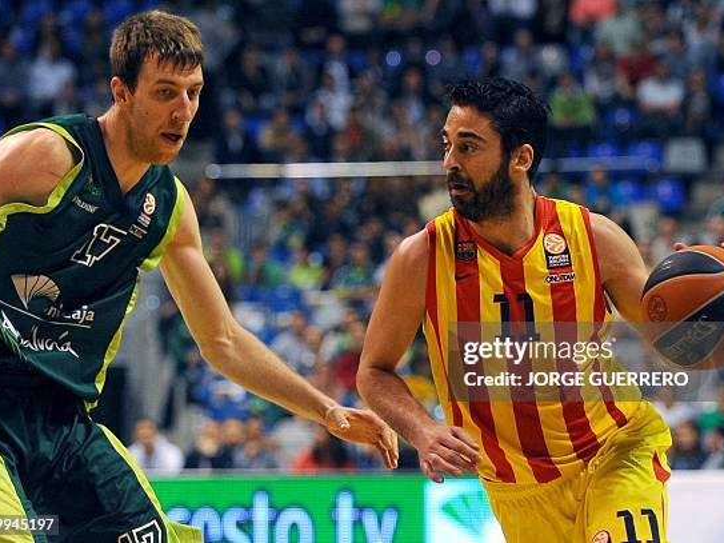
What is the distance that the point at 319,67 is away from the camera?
1629 centimetres

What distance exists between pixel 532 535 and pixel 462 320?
2.66ft

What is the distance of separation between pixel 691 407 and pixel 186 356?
4.40 metres

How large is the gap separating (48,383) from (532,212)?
186cm

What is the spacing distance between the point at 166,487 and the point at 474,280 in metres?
2.75

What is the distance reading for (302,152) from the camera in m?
14.7

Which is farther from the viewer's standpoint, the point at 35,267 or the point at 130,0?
the point at 130,0

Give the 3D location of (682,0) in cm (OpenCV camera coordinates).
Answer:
(374, -316, 1527)

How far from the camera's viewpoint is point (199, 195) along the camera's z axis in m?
13.1

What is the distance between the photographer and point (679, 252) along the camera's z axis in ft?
15.5

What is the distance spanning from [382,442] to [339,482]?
2.37 meters

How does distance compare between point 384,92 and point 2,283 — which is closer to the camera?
point 2,283

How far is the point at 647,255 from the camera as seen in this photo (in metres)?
10.9

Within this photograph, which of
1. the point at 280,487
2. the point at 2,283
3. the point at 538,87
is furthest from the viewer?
the point at 538,87

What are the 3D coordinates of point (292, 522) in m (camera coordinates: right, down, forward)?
(-0.36, 1.31, 6.83)

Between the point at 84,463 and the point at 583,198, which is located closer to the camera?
the point at 84,463

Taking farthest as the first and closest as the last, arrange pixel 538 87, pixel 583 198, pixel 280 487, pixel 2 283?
pixel 538 87 → pixel 583 198 → pixel 280 487 → pixel 2 283

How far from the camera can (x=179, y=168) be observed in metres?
13.7

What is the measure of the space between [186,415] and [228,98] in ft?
19.8

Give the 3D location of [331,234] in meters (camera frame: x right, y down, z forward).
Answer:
(-0.31, -0.38, 13.26)

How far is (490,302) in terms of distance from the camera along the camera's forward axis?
4.75m

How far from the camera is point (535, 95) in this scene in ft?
16.3

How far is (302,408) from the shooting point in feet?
15.6
